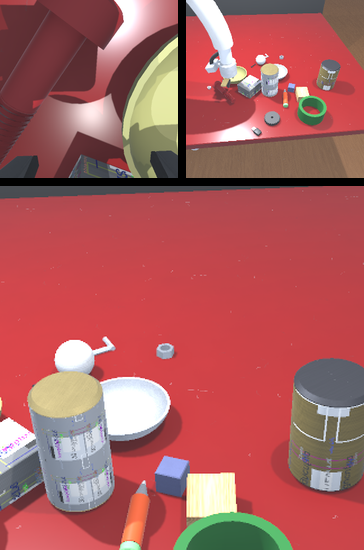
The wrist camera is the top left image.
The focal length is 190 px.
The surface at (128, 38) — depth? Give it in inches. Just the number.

4.1

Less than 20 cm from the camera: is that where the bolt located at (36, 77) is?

Yep

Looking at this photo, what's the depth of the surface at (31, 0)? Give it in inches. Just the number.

3.8

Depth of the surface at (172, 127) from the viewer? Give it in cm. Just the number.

11.7

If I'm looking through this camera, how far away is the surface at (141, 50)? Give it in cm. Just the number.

10.6

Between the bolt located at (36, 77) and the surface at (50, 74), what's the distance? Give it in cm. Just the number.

0.6

